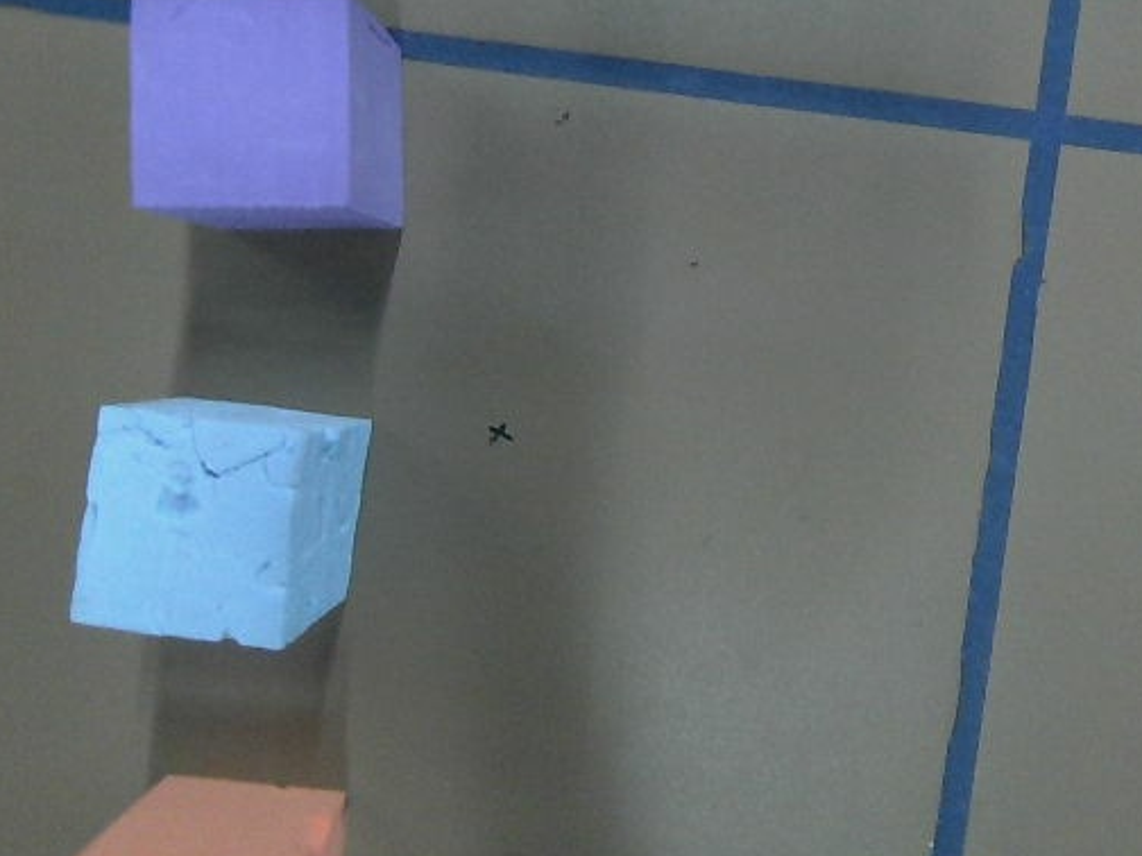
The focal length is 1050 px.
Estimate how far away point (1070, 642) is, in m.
0.345
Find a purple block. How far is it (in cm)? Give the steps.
Location: (266, 89)
Edges: (132, 109), (399, 109)
Apparent size = 399 − 132 = 267 px
True size ≈ 7.6 cm
Distance from the camera = focal length × true size / apparent size = 1050 × 7.6 / 267 = 29.9 cm
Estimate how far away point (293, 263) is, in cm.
34.4
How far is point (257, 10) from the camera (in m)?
0.283
